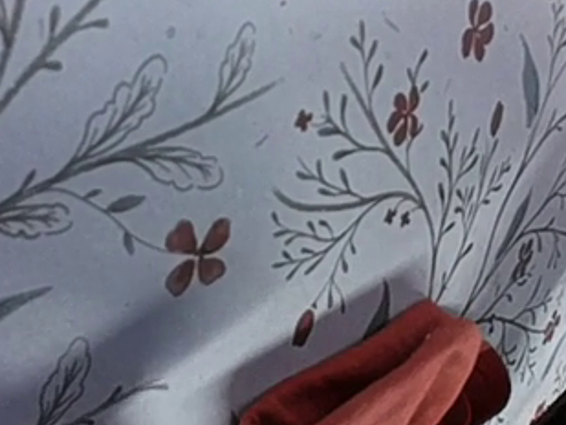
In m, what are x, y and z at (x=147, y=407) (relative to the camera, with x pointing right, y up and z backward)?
(-0.023, -0.034, -0.103)

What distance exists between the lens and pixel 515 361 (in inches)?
9.36

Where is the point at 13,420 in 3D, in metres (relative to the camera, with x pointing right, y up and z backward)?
(-0.040, -0.032, -0.084)

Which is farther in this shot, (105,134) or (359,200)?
(359,200)

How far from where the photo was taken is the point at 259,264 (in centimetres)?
11.2

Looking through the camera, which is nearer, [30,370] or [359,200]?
[30,370]

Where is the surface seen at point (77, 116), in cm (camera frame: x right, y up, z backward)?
(-2.7, 1.2, -7.9)

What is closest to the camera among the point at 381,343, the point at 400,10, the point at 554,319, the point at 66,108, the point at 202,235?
the point at 66,108

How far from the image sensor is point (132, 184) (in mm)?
89

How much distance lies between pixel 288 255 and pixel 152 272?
3.0 cm

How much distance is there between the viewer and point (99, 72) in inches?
3.13

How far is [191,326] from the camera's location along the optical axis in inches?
4.13

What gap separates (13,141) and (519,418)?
0.266m

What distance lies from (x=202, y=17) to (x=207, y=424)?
0.074 metres

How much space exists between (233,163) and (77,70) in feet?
0.106

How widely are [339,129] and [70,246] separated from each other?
0.187ft

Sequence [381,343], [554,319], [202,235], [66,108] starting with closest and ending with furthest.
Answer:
1. [66,108]
2. [202,235]
3. [381,343]
4. [554,319]

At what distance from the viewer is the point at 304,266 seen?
0.122m

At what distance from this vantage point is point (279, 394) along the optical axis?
0.125 metres

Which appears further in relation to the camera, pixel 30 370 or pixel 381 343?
pixel 381 343

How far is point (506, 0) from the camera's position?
15.4 centimetres

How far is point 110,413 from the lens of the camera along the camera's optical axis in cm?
9.7
